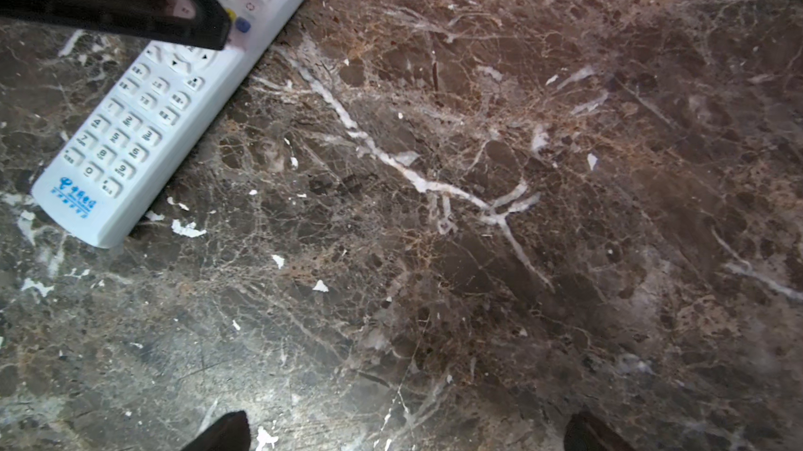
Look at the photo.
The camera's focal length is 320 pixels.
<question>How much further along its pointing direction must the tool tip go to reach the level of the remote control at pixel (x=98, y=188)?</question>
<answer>108 millimetres</answer>
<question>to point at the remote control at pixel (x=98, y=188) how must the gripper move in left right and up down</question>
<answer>Left by 164 millimetres; up by 38 millimetres</answer>
